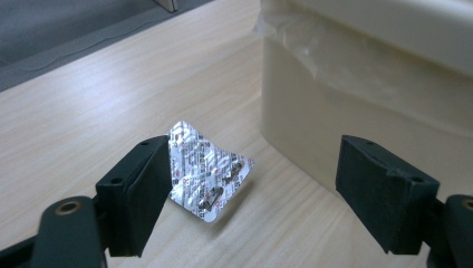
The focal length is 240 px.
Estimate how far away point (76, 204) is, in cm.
6.5
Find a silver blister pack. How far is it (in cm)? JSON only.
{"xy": [209, 170], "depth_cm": 19.3}
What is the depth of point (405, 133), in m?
0.110
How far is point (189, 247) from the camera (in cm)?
17.3
